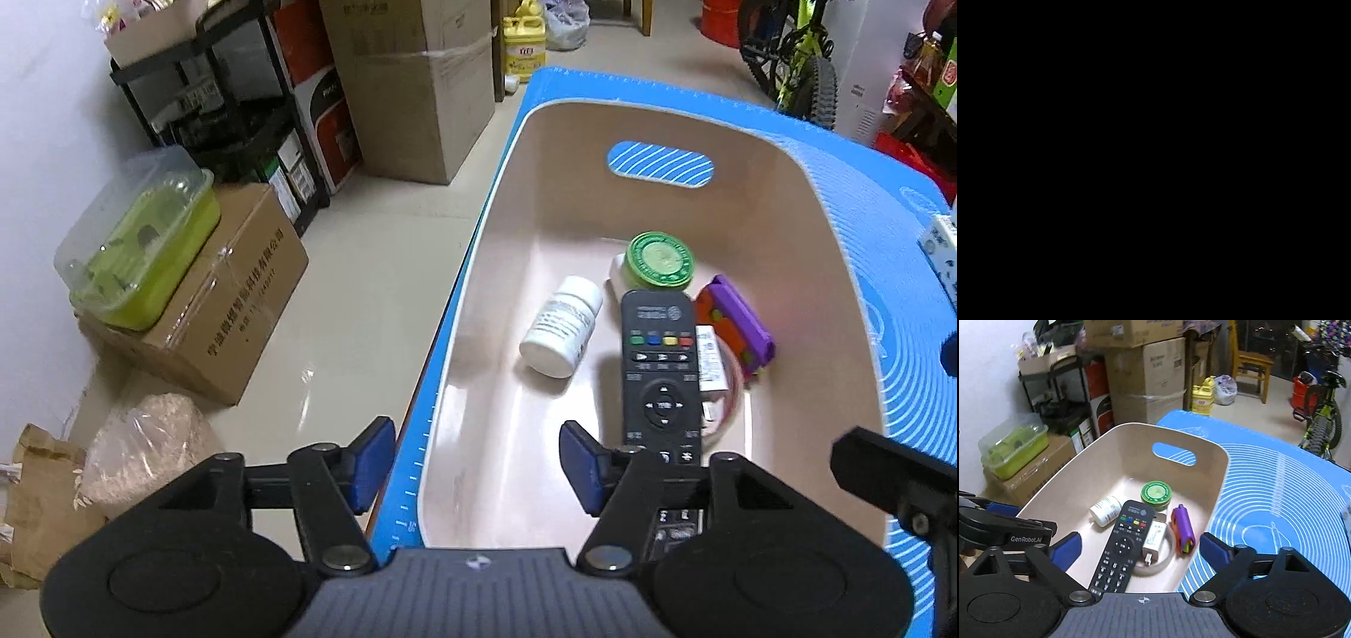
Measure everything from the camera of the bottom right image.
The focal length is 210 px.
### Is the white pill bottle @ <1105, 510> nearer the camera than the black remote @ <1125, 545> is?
no

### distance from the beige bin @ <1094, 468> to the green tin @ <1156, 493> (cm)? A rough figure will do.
roughly 11 cm

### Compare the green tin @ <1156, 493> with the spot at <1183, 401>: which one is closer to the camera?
the green tin @ <1156, 493>

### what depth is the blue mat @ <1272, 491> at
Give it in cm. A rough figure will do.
roughly 38 cm

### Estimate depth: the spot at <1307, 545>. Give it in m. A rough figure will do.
roughly 0.29 m

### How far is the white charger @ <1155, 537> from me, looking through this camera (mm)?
roughly 281 mm

